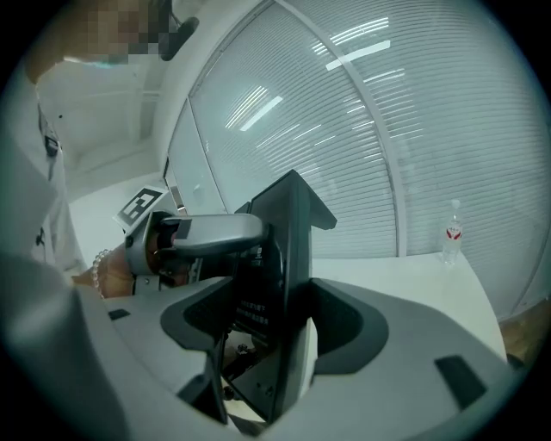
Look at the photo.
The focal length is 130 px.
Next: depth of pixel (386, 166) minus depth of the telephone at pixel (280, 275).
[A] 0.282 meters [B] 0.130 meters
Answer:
A
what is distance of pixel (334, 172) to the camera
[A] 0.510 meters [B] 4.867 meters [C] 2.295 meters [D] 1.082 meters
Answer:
A
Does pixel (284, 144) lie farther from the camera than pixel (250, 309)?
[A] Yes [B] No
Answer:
A
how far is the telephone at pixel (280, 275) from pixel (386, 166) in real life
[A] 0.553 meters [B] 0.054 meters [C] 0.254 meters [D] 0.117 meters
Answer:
A
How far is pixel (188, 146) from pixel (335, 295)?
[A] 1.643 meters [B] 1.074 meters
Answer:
A
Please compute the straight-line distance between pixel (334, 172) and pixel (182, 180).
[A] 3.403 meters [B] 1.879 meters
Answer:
B
